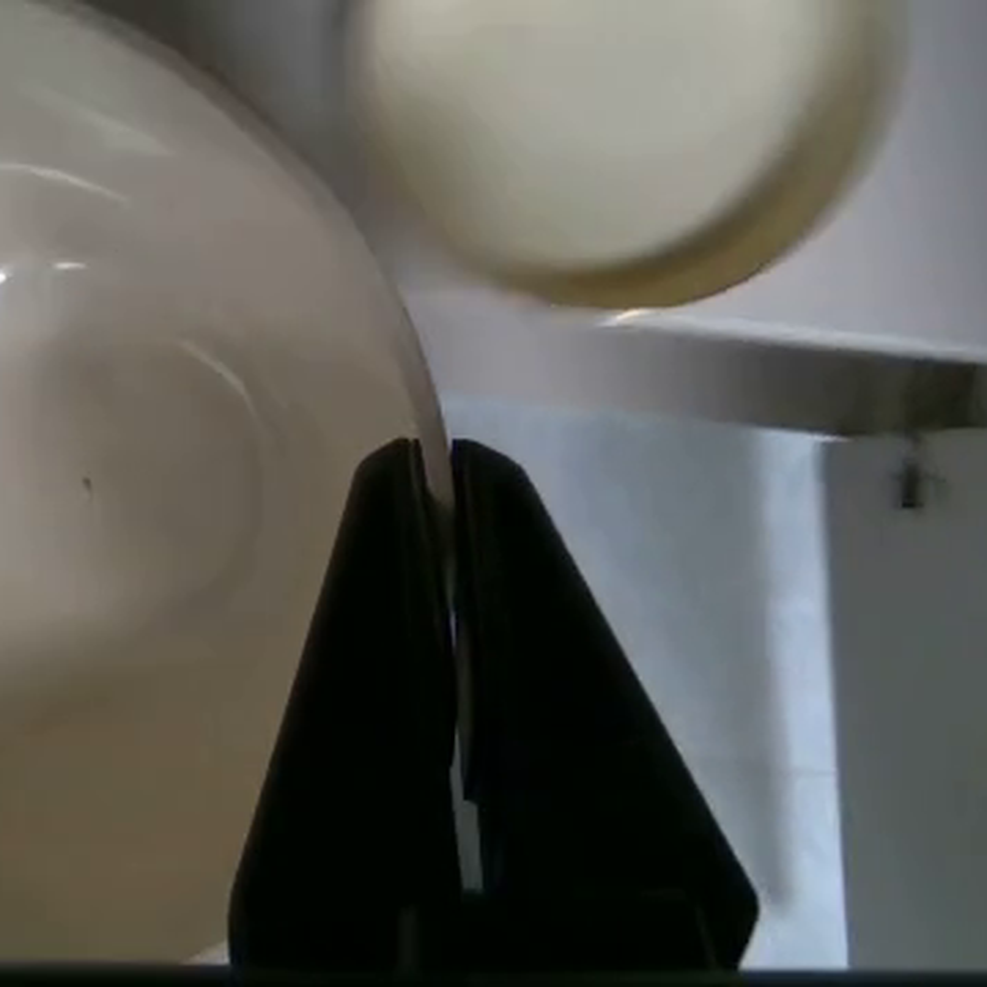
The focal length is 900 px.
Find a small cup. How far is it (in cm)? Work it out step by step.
Location: (610, 138)
Edge pixels: (368, 156), (870, 156)
Size in the image = 870 - 368 = 502 px
Physical size: about 16.0 cm
Depth = focal length * physical size / size in the image = 900 * 16.0 / 502 = 28.7 cm
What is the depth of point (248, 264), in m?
0.16
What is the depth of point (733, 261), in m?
0.29
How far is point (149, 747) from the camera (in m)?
0.18
